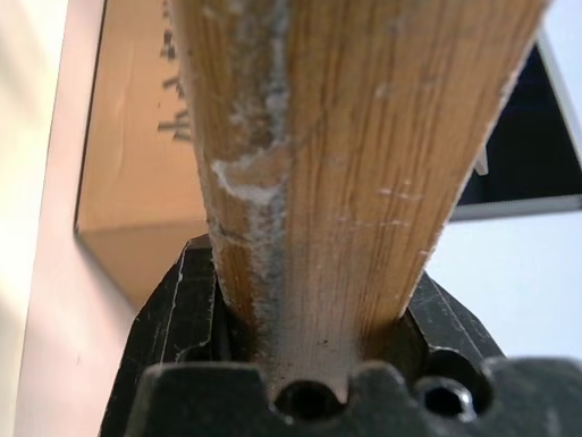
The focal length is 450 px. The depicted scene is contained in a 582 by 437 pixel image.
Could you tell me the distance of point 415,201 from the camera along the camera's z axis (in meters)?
0.068

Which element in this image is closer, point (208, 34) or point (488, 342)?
point (208, 34)

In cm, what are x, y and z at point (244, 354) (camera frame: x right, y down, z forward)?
(-0.8, 2.3, 7.5)

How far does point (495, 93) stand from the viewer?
2.35 inches

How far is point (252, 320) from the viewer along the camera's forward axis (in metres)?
0.068

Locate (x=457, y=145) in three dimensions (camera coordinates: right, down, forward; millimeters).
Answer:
(23, -10, 64)

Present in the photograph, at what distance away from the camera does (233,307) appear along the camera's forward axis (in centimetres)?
6.7

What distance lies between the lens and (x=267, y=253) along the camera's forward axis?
0.066 m

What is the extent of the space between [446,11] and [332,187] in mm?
26

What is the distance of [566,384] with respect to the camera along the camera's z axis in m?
0.064

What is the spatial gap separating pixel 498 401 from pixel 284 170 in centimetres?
4.2

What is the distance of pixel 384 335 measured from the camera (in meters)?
0.074

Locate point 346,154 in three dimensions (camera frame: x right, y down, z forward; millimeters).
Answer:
(7, -9, 62)

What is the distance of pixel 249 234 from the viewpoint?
0.068 metres

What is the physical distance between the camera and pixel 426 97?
58 millimetres

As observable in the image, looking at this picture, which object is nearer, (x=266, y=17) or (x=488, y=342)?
(x=266, y=17)

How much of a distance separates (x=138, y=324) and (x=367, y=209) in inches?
1.56

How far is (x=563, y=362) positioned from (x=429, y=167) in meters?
0.035
